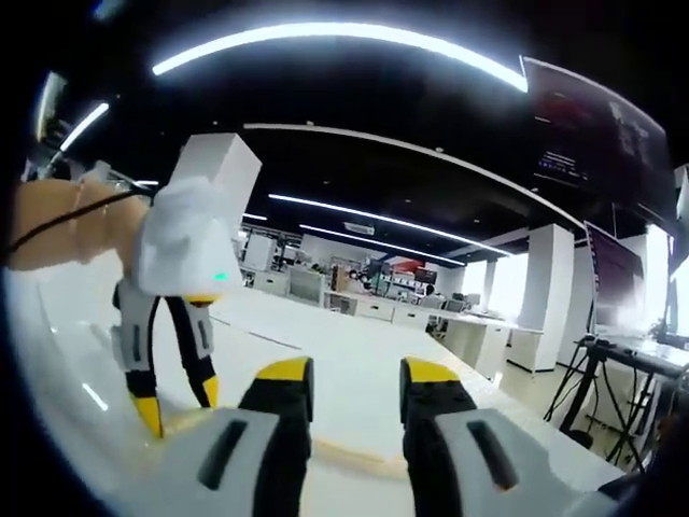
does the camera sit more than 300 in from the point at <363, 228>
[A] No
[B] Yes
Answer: A
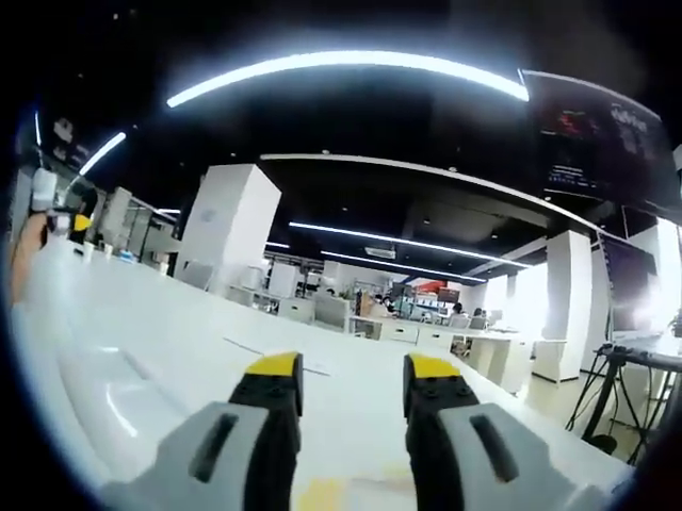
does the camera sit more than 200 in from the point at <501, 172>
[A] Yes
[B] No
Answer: B
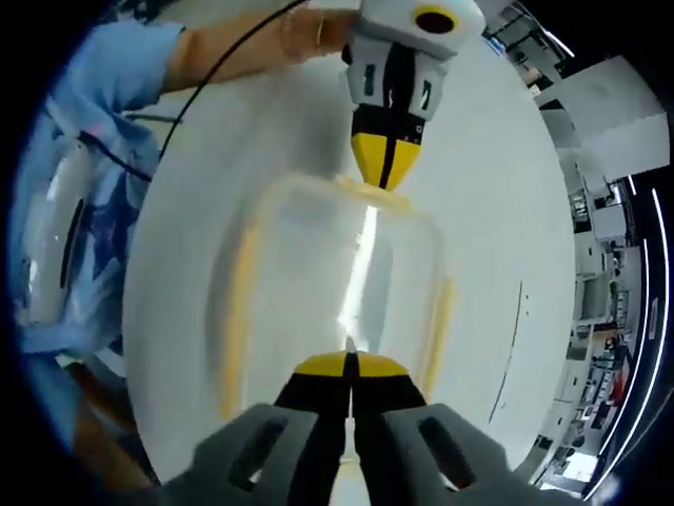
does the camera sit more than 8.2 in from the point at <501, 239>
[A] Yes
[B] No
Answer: A
